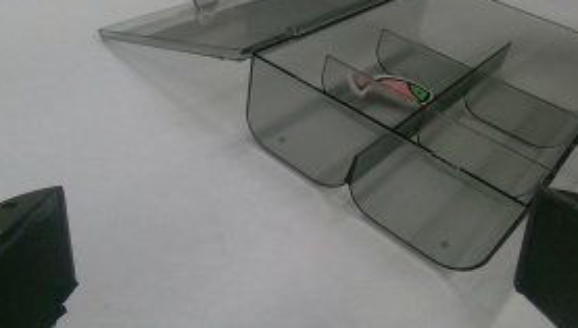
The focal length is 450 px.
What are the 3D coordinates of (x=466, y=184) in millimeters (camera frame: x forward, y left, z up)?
(159, -59, -7)

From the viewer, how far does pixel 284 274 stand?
0.167 m

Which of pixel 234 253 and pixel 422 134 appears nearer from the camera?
pixel 234 253

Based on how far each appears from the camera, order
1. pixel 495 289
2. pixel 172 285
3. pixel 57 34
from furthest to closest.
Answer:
pixel 57 34
pixel 495 289
pixel 172 285

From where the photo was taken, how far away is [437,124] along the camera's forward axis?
0.855ft

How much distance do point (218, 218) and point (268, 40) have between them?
0.085 m

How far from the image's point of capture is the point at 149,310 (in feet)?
0.478

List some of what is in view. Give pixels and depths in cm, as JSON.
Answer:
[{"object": "box", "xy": [305, 136], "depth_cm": 19.9}]

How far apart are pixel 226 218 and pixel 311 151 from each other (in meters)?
0.048

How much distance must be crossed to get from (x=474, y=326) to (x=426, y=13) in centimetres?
22.8

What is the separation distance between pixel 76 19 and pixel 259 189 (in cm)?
18.7

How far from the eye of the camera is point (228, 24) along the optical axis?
31.7cm

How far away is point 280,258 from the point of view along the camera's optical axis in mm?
173

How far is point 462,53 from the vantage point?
32.2cm

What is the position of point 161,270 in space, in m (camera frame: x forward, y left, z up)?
(0.158, 0.046, -0.039)

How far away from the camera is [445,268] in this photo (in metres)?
0.184

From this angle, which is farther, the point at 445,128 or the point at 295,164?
the point at 445,128

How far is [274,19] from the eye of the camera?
1.099 feet
